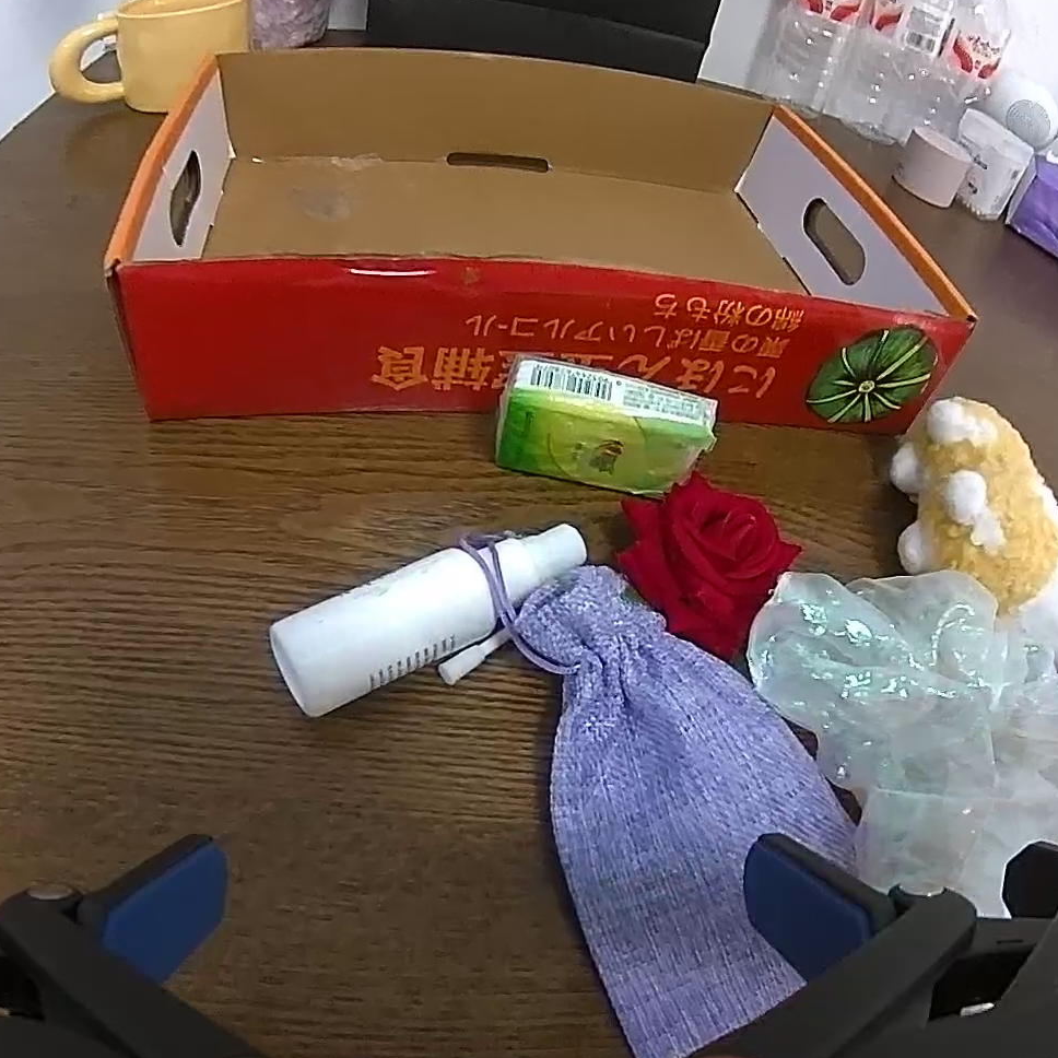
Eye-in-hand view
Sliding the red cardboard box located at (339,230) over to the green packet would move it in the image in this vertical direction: down.
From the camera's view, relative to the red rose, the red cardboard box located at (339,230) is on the left.
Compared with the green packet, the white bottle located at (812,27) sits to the right in the photo.
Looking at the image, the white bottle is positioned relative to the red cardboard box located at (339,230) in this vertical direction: up.
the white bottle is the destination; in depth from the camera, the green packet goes farther
